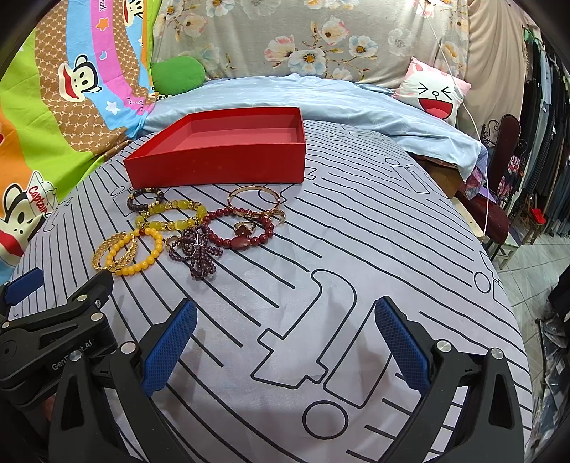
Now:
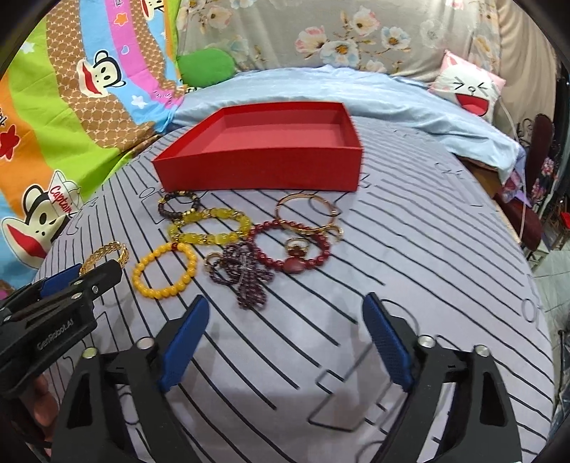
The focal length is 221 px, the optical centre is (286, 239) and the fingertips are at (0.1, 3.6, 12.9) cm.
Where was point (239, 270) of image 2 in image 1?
[193, 247]
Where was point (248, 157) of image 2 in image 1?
[206, 155]
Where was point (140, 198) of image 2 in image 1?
[111, 195]
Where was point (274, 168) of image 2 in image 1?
[228, 164]
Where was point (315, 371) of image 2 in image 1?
[257, 330]
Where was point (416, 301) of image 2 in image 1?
[355, 272]
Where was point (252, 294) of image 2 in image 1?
[204, 267]
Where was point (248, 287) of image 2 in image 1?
[200, 262]
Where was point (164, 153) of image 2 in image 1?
[134, 153]
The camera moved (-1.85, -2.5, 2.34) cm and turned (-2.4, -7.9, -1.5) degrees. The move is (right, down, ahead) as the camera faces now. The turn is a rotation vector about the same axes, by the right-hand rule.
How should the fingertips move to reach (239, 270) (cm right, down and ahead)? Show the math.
Match in image 1: (193, 247)
Lens distortion: small
Without the rotation = (193, 247) rotated by (2.4, 7.9, 1.5) degrees = (227, 236)
Parallax in y = 236 - 270 = -34 px
Pixels from centre = 236 - 239 = -3 px
Depth = (focal length * move down - pixels from centre * move ahead) / parallax = (221 * (-2.5) - (-3) * 2.34) / (-34) = (-552.5 - (-7.02)) / (-34) = -545.48 / (-34) = 16.0 cm
Right of the camera = (x - centre x) * depth / focal length = (239 - 286) * 16.0 / 221 = -3.4 cm
Down from the camera = (y - centre y) * depth / focal length = (270 - 239) * 16.0 / 221 = 2.2 cm
Offset = (right, down, depth) - fingertips = (-3.4, 2.2, 16.0) - (0.1, 3.6, 12.9) = (-3.5, -1.4, 3.1) cm
Between the fingers? no
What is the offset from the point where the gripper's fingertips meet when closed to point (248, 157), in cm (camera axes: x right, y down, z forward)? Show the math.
Match in image 1: (206, 155)
Lens distortion: too large to triangulate
Estimated depth ≈ 20.8 cm
Right of the camera ≈ -3.8 cm
Down from the camera ≈ -8.2 cm
Offset = (right, down, depth) - fingertips = (-3.8, -8.2, 20.8) - (0.1, 3.6, 12.9) = (-3.9, -11.8, 7.9) cm
Between the fingers? no
